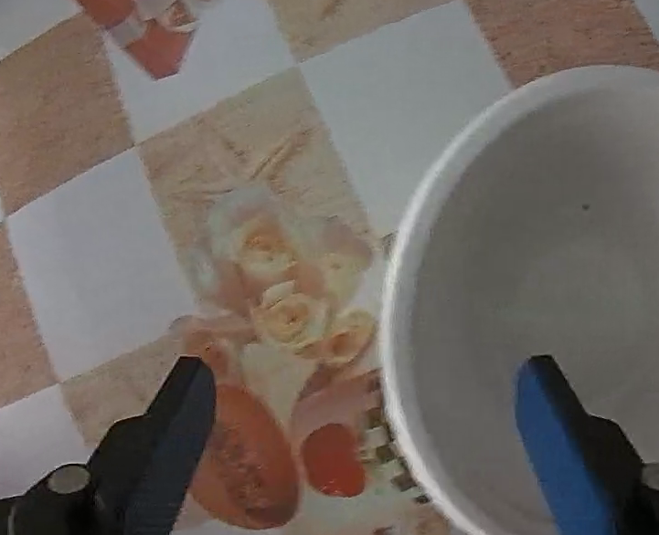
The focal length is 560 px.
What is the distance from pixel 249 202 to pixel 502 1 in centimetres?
13.5

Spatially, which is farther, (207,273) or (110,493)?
(207,273)

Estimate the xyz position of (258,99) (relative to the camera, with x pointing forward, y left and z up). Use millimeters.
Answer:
(218, 29, 67)

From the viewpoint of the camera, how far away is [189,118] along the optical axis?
0.220 meters

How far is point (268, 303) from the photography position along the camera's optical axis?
0.214m

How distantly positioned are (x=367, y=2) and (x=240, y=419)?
0.177 meters

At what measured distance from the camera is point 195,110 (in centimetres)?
22.0

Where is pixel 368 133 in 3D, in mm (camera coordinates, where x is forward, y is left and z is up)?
(214, -15, 52)

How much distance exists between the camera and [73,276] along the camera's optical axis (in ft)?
0.726

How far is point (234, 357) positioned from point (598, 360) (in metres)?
0.140

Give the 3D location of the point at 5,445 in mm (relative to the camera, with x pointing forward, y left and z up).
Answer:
(221, 151, -85)

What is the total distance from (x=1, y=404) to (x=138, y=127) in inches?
5.58

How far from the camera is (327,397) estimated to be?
211mm

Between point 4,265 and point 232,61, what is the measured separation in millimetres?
137

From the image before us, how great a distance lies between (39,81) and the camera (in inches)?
8.91

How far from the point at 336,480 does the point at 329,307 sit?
0.226ft

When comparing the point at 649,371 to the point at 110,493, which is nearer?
the point at 110,493

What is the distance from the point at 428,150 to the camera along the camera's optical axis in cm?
21.2

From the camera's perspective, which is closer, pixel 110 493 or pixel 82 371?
pixel 110 493

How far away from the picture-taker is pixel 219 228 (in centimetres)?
21.7

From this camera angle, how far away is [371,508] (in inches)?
8.18
